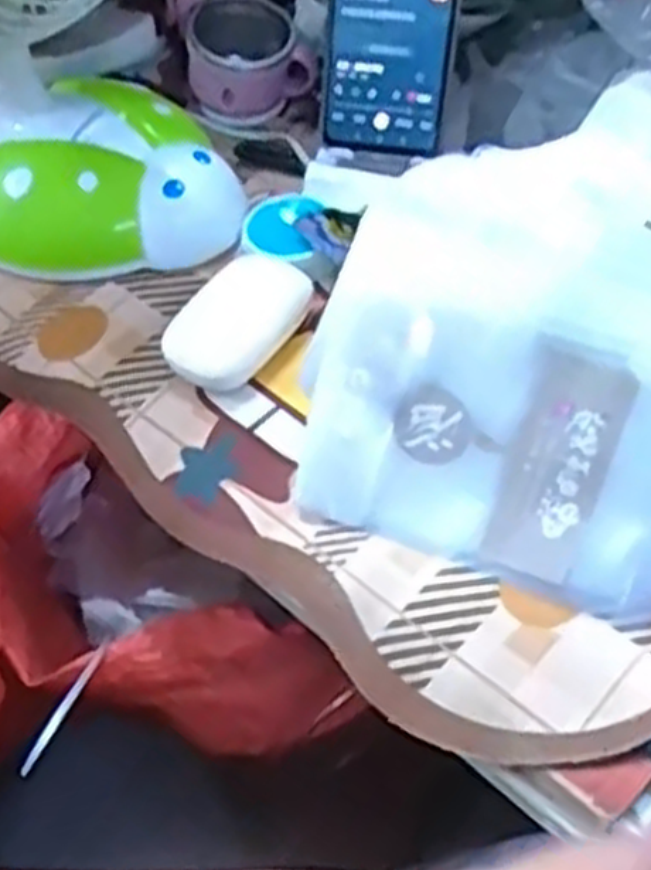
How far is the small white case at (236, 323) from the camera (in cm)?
61.4
